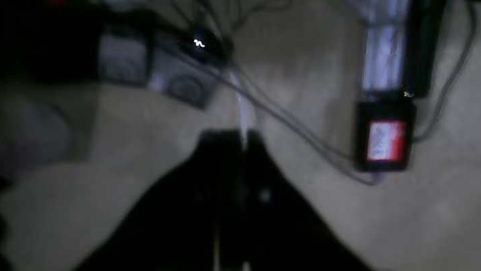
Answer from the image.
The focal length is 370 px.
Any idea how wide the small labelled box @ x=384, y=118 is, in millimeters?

95

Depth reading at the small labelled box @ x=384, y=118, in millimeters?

620

